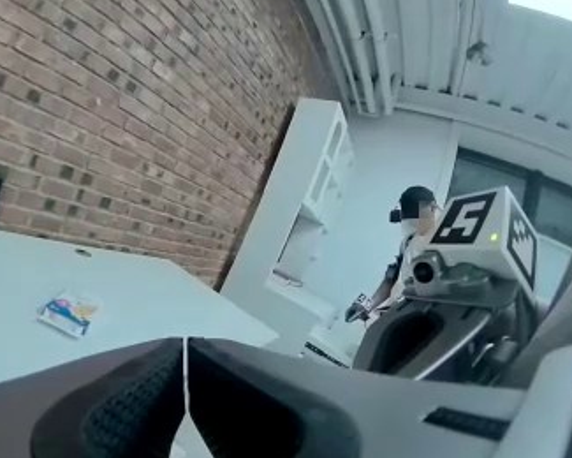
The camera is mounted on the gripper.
Prompt: If you measured from the camera, would pixel column 326, row 81 or pixel column 143, row 120 be closer?
Response: Pixel column 143, row 120.

Prompt: Work out how far pixel column 182, row 64 is from the camera's viewpoint.
Response: About 881 millimetres.

Prompt: How much distance separates the camera from pixel column 229, row 312?
Response: About 921 millimetres.

Prompt: What's the range from the camera to pixel column 0, row 14?
Response: About 281 millimetres.

Prompt: At what distance from the camera does pixel column 263, row 44 appear?
Response: About 1298 millimetres.

Prompt: Along the viewing direction, how far away is pixel column 289, row 152?
Response: About 1679 millimetres.

